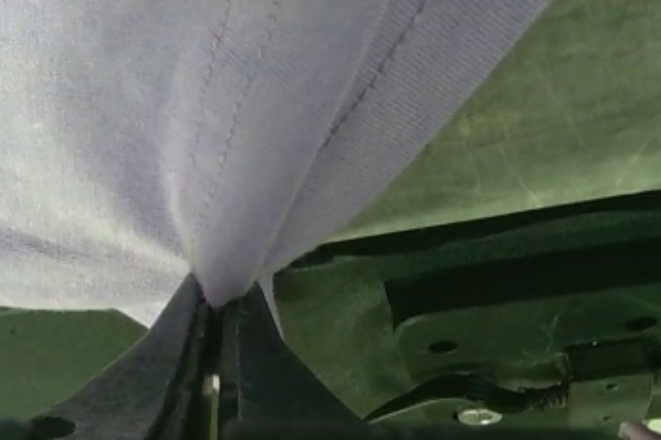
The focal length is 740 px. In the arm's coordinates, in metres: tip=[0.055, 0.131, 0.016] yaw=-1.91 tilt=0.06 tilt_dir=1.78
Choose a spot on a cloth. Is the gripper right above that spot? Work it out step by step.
Cloth: pixel (72, 29)
Where the gripper would land: (225, 260)
Offset right in the image: about -0.019 m
Offset up in the image: about 0.063 m
Image right, in the arm's axes = (cos(yaw), sin(yaw)) = (cos(-1.91), sin(-1.91)) = (-0.333, -0.943)
Image up, in the arm's axes = (-sin(yaw), cos(yaw)) = (0.943, -0.333)
Move = offset right * image right + offset up * image up = -0.019 * (-0.333, -0.943) + 0.063 * (0.943, -0.333) = (0.066, -0.003) m
Goal = tip + move = (0.055, 0.131) + (0.066, -0.003) = (0.121, 0.128) m
Distance to move = sqrt(0.066^2 + (-0.003)^2) = 0.066 m
Lined up (within 0.02 m)? 0.066 >= 0.02, so no
